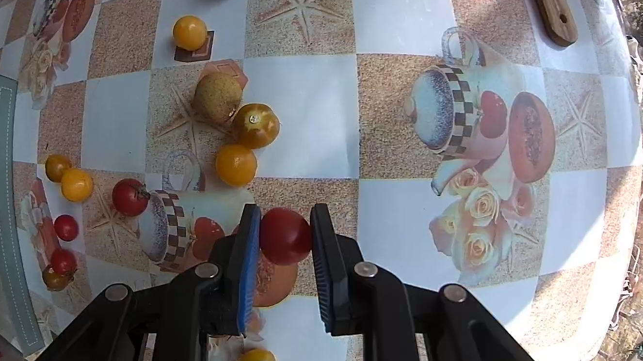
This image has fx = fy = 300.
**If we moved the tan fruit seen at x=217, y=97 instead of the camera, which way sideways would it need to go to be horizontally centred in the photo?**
right

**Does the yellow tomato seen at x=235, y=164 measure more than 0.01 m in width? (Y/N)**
Y

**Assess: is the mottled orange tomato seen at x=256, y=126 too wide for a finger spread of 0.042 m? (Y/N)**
N

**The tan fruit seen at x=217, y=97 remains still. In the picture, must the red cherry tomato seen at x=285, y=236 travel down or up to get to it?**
up

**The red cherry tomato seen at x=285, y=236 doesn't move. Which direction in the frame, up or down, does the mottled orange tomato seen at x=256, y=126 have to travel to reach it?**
down

